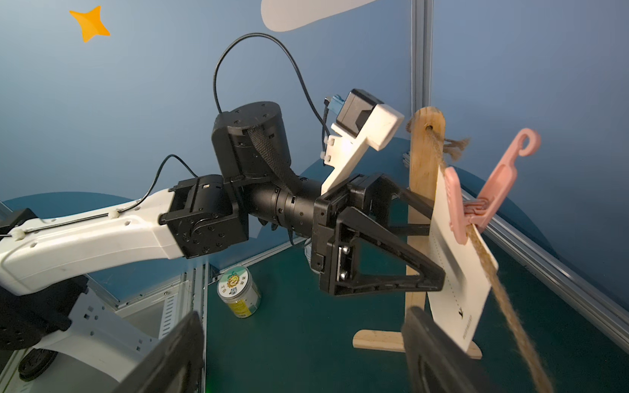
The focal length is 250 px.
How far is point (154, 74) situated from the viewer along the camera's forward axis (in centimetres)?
45.5

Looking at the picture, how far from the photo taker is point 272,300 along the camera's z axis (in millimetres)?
654

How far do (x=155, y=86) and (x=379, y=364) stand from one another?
66.8cm

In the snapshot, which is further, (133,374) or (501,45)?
(501,45)

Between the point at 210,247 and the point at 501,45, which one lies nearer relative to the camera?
the point at 210,247

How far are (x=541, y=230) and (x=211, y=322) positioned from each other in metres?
0.752

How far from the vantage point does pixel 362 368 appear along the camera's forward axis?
1.700 feet

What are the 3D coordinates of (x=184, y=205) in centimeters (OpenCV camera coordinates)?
(-13.8, 0.8, 26.0)

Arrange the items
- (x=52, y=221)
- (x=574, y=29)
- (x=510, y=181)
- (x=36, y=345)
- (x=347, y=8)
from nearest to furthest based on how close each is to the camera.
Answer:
(x=510, y=181) < (x=52, y=221) < (x=36, y=345) < (x=574, y=29) < (x=347, y=8)

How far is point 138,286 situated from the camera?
0.701 meters

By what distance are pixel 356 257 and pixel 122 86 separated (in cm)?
52.2

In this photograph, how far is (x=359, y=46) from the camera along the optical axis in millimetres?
559

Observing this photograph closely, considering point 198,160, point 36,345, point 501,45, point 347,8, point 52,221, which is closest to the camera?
point 52,221

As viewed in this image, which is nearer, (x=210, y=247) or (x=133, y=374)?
(x=133, y=374)

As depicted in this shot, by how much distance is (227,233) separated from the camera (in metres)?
0.261

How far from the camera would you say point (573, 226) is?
1.568 feet

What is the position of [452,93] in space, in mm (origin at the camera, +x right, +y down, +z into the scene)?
(312, -220, 590)

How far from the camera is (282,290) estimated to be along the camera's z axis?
66.7 centimetres

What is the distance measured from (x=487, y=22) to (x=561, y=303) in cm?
49.5

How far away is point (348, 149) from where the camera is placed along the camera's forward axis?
0.774 ft

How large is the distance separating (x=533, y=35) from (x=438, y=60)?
0.199m

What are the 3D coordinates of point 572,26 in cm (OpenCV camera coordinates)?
(35.5, -21.9, 36.4)

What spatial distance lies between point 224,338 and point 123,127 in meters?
0.494
